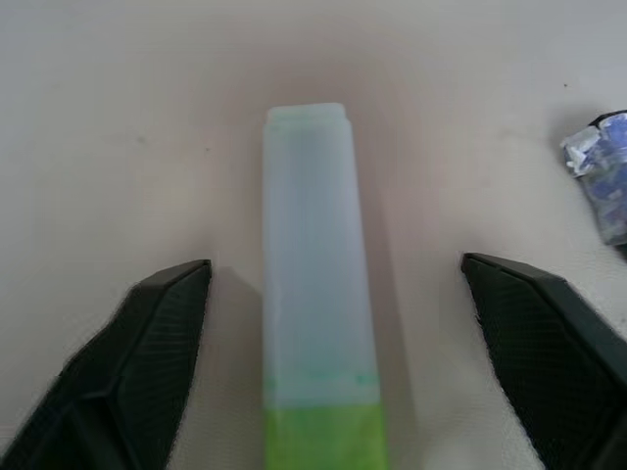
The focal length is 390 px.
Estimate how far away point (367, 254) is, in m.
0.102
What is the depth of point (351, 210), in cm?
8.9
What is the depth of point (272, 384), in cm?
7.3
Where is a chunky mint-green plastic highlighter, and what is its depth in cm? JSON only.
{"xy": [315, 285], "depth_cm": 8.2}
